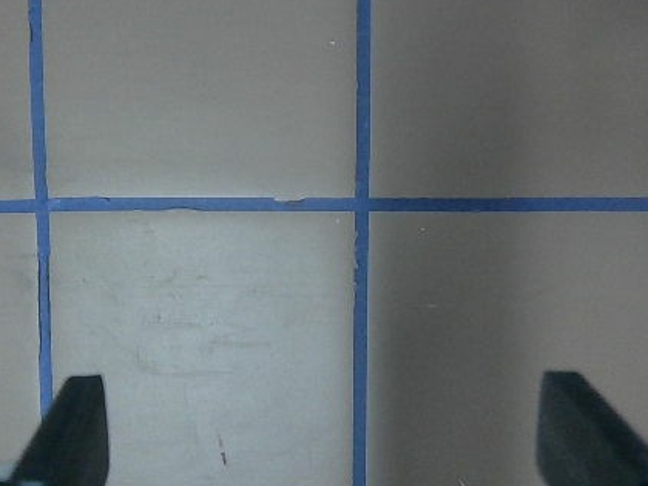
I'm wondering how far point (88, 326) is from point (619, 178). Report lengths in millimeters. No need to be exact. 401 millimetres
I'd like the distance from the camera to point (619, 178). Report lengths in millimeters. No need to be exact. 520 millimetres
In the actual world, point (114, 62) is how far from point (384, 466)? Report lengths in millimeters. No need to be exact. 360 millimetres
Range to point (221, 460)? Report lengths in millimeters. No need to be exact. 553 millimetres
